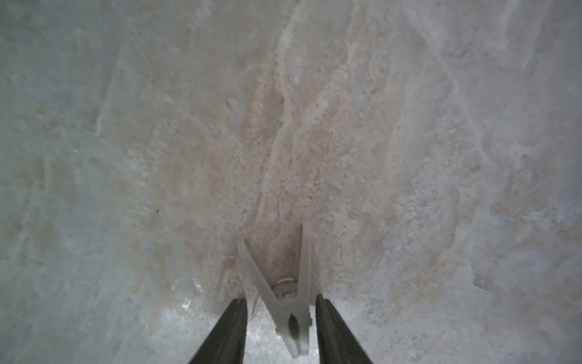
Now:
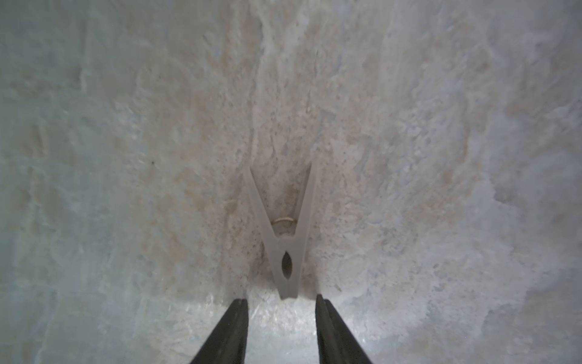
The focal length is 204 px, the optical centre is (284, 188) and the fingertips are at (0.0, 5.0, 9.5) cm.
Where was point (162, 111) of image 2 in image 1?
[174, 163]
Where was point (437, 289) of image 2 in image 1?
[413, 359]
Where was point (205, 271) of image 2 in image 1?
[193, 320]
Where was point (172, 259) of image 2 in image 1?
[161, 305]
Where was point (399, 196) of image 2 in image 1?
[389, 271]
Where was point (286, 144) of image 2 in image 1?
[291, 211]
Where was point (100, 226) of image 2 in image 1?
[92, 265]
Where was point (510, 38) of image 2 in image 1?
[501, 147]
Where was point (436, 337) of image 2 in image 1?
out of view
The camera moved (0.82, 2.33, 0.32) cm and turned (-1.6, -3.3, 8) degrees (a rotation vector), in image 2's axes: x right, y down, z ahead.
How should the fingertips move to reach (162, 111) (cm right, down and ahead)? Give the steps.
In image 1: (174, 163)
Lens distortion: small
Corrected for the turn = (174, 163) rotated by (1.6, 3.3, -8) degrees = (186, 172)
Parallax in y = 172 − 111 = 61 px
Pixels from centre = 172 − 188 = -16 px
Depth = (focal length × move down − pixels from centre × move ahead) ÷ parallax = (204 × 2.33 − (-16) × 0.32) ÷ 61 = (475.32 − (-5.12)) ÷ 61 = 480.44 ÷ 61 = 7.9 cm
Right of the camera ≈ -4.7 cm
Down from the camera ≈ -2.8 cm
Offset = (right, down, depth) − fingertips = (-4.7, -2.8, 7.9) − (0.0, 5.0, 9.5) = (-4.7, -7.8, -1.6) cm
Would the fingertips close on that exact spot? no
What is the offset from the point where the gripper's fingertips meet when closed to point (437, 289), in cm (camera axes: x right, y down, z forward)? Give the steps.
In image 1: (413, 359)
Lens distortion: small, but non-square pixels can throw off triangulation
Depth ≈ 10.0 cm
Right of the camera ≈ 7.6 cm
Down from the camera ≈ 4.6 cm
Offset = (right, down, depth) − fingertips = (7.6, 4.6, 10.0) − (0.0, 5.0, 9.5) = (7.6, -0.4, 0.5) cm
Would the fingertips close on that exact spot? no
